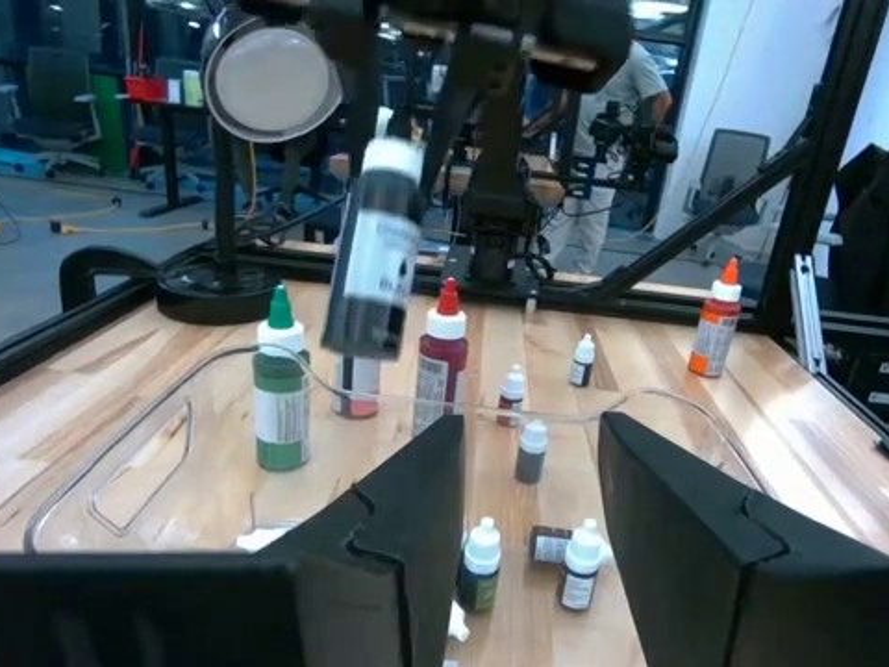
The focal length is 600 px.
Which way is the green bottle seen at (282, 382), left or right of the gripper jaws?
Left.

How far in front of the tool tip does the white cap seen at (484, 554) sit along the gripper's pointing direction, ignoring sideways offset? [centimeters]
Approximately 15 cm.

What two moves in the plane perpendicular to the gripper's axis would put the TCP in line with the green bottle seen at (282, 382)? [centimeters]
Left 14 cm, down 10 cm.

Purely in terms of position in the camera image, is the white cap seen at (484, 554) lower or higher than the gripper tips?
Lower.

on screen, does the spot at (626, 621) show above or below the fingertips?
Below.

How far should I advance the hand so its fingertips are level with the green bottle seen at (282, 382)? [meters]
Approximately 0.24 m.

